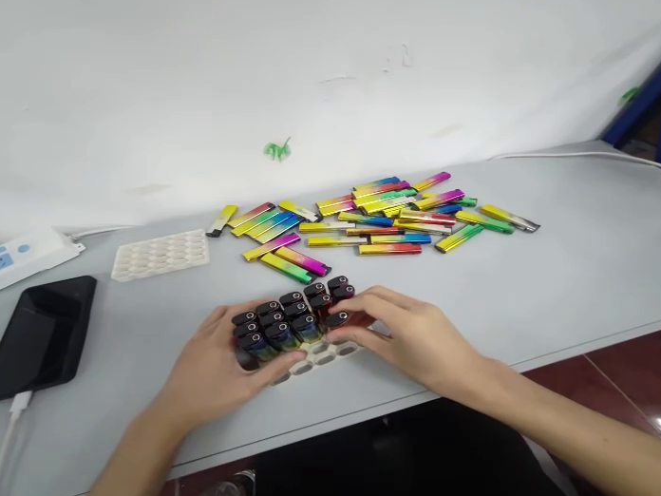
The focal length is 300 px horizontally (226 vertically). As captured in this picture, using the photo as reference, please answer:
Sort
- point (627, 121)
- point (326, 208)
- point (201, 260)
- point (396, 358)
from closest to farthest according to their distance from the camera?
point (396, 358) < point (201, 260) < point (326, 208) < point (627, 121)

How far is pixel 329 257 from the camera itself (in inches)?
15.45

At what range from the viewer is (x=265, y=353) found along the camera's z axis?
0.989 feet

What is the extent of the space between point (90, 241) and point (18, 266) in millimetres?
85

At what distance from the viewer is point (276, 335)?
252mm

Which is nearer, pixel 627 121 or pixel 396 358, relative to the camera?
pixel 396 358

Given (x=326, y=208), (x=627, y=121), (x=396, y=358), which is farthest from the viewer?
(x=627, y=121)

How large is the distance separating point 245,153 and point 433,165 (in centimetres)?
32.0

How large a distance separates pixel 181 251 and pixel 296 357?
25.3cm

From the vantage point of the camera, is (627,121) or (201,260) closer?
(201,260)

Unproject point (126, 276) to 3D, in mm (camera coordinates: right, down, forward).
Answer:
(-261, 47, 398)

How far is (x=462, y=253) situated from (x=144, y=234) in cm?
46.8

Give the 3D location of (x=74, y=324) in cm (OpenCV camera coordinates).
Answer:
(-29.0, 11.5, 35.8)

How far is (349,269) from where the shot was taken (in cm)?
38.0

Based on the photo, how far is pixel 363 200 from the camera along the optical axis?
45.2cm

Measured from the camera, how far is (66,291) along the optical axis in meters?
0.393

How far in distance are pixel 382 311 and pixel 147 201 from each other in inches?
16.69

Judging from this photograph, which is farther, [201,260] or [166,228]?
[166,228]

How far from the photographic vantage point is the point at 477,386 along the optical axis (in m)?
0.215

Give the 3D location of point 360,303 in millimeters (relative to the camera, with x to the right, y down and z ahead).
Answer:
(25, 59, 246)

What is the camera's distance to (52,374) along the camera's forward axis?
31.8cm

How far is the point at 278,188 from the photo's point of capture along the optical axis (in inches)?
18.61

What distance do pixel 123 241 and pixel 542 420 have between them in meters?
0.548
